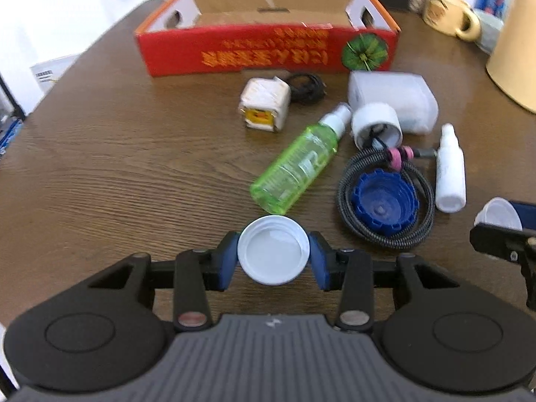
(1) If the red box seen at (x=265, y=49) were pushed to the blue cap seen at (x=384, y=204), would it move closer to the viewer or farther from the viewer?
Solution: closer
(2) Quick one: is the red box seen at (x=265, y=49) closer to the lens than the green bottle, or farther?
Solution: farther
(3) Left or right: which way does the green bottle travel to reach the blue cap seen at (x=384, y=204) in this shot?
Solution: right
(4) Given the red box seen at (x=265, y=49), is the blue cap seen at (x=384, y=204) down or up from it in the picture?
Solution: down
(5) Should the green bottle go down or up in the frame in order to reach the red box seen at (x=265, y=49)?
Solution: up
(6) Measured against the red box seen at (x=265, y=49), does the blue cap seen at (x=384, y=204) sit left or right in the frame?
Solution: right
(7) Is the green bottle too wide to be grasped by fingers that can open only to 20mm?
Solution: Yes.
